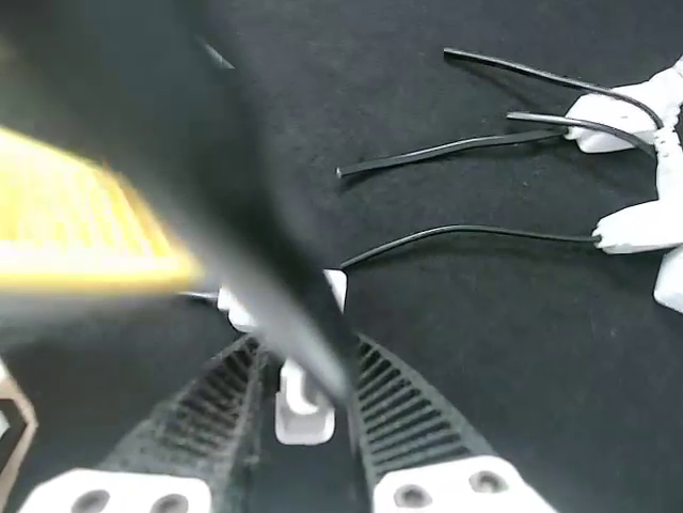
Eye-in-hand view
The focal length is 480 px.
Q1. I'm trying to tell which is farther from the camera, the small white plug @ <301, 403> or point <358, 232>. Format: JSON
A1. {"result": "point <358, 232>"}

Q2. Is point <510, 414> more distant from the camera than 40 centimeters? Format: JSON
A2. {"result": false}

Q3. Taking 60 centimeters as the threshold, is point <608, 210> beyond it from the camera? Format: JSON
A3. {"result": false}

